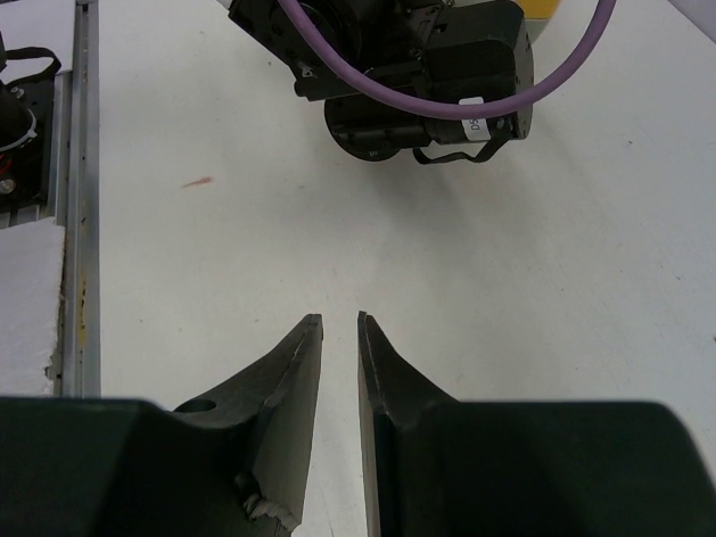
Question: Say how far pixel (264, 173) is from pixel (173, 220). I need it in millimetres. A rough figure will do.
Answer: 101

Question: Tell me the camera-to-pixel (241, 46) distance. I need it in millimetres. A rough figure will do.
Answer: 561

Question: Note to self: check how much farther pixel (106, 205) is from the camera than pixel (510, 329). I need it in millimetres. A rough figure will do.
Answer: 91

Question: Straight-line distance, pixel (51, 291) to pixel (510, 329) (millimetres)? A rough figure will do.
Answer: 405

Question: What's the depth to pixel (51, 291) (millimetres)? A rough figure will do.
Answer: 401

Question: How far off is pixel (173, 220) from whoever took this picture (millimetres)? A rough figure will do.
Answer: 434

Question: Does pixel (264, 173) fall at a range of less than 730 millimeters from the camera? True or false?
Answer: true

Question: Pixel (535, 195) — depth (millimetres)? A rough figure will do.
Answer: 421

